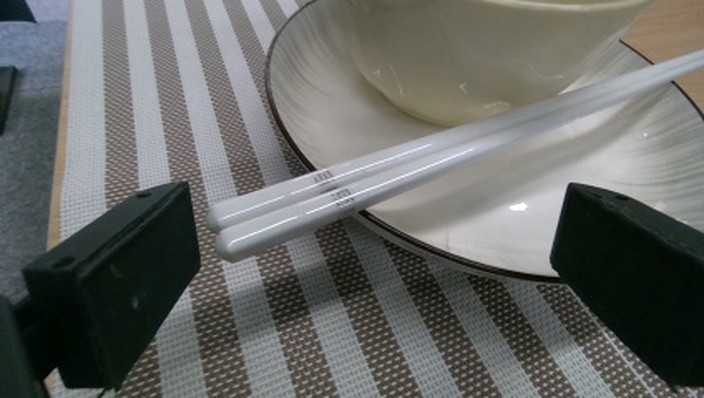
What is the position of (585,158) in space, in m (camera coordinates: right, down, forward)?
(0.106, -0.019, 0.163)

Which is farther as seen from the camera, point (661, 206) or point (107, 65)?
point (107, 65)

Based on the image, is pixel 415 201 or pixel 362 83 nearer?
pixel 415 201

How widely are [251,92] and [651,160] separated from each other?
18.4 centimetres

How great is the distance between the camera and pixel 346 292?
0.398ft

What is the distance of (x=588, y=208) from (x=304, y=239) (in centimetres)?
8.8

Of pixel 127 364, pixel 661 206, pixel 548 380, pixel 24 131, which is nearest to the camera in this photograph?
pixel 127 364

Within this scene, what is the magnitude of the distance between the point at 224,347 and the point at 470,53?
116 millimetres

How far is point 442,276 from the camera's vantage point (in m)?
0.129

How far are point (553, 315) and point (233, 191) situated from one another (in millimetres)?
125

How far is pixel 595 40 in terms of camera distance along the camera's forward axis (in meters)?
0.107

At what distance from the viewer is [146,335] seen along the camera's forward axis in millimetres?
67

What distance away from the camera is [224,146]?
15.5cm

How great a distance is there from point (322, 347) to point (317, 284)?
0.021 m

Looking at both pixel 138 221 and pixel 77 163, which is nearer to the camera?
pixel 138 221

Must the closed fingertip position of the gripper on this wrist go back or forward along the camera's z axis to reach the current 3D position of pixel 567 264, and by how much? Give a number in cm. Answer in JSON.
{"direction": "back", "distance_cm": 2.3}

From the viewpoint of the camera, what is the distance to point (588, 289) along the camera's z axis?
3.11 inches

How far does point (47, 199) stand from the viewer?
88.3cm

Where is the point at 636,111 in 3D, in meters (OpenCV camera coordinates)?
(0.135, -0.041, 0.169)

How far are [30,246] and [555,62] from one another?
106.4 cm

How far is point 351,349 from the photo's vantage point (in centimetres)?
11.1

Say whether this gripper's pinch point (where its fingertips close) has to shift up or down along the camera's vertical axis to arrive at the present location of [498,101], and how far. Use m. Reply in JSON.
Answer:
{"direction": "up", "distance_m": 0.030}

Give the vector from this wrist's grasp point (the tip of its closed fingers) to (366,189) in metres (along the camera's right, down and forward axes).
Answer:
(-0.001, 0.002, -0.009)

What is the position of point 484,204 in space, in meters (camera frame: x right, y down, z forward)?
(0.052, 0.002, 0.142)

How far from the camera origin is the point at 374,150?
0.152 m

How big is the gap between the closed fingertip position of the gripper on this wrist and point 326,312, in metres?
0.044

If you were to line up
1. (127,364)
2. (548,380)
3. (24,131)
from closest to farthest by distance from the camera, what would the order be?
1. (127,364)
2. (548,380)
3. (24,131)
